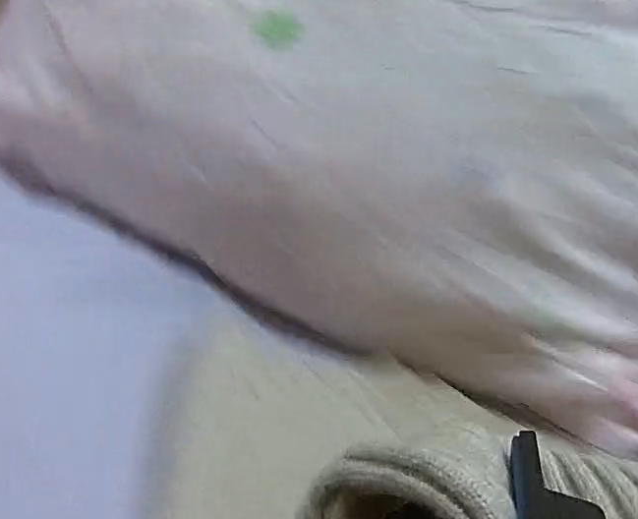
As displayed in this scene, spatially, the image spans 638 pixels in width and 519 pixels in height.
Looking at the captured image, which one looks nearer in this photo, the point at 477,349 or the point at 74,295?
the point at 74,295

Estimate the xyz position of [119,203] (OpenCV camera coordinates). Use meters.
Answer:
(-0.112, -0.031, 0.323)

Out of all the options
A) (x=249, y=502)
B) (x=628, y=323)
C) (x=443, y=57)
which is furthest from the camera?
(x=628, y=323)

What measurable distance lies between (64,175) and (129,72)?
0.066 m

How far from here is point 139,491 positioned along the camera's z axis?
0.732 ft

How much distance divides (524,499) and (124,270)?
0.868 feet

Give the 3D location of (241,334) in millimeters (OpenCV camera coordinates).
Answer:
(-43, 39, 324)

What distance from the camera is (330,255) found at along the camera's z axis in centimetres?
32.6

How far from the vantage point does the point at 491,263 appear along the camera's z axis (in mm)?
332

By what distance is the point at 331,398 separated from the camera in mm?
321

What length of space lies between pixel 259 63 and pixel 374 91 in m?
0.061

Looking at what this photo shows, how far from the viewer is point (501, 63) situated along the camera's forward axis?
0.993ft

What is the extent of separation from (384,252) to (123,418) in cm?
16.1

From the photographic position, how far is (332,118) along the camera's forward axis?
30.1cm

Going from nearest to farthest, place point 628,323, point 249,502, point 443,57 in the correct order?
1. point 249,502
2. point 443,57
3. point 628,323

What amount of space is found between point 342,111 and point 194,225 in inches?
3.87

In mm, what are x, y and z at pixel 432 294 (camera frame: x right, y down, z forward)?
(63, 20, 336)

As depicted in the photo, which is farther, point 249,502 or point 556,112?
point 556,112

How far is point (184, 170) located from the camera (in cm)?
31.0

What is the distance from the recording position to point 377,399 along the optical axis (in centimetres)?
33.5

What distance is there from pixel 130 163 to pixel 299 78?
0.099m

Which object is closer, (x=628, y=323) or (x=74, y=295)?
(x=74, y=295)

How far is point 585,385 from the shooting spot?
1.212 feet
